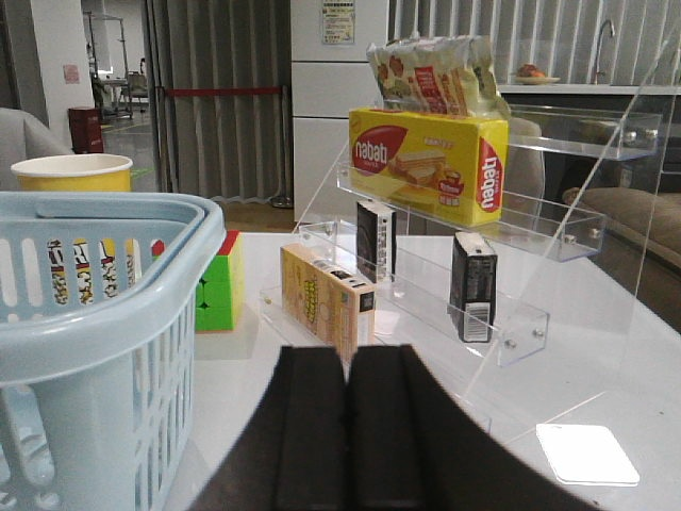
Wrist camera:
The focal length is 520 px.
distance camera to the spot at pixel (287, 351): 11.0 cm
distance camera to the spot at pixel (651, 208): 42.1 cm
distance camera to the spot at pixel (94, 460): 24.1 cm
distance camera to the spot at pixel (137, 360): 26.1 cm
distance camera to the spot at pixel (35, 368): 19.6 cm
